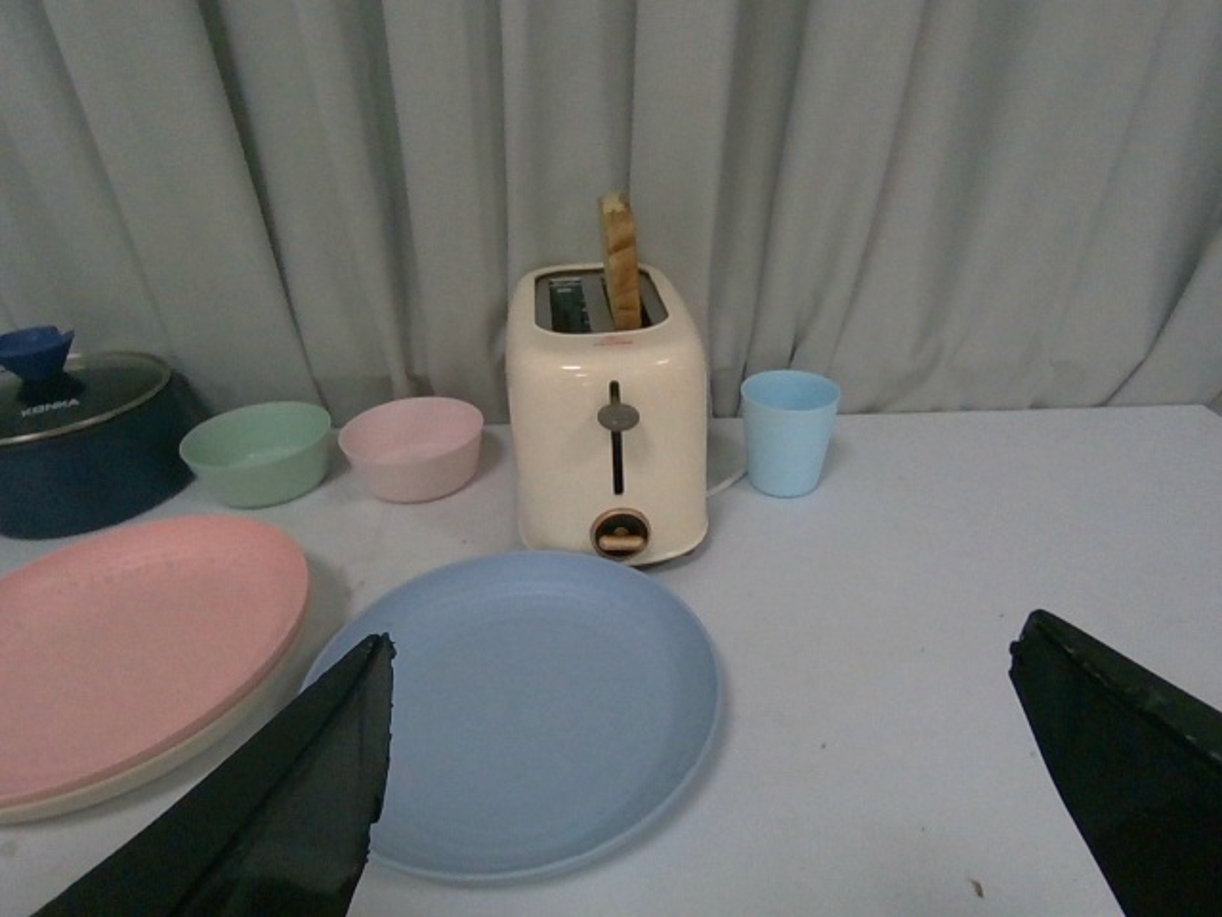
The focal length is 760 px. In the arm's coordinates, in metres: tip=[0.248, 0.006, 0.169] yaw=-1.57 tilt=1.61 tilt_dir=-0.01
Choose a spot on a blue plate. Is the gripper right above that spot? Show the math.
Blue plate: pixel (558, 682)
Going straight down, the gripper lands: below the image
Error right in the image ~ -0.046 m
Error up in the image ~ 0.254 m
Image right, in the arm's axes = (cos(yaw), sin(yaw)) = (cos(-1.57), sin(-1.57)) = (0.001, -1.000)
Image up, in the arm's axes = (-sin(yaw), cos(yaw)) = (1.000, 0.001)
Move = error right * image right + error up * image up = -0.046 * (0.001, -1.000) + 0.254 * (1.000, 0.001) = (0.254, 0.046) m
Goal = tip + move = (0.248, 0.006) + (0.254, 0.046) = (0.502, 0.052) m
Length of the move = sqrt(0.254**2 + 0.046**2) = 0.258 m
Lined up (within 0.02 m)? 0.258 >= 0.02, so no
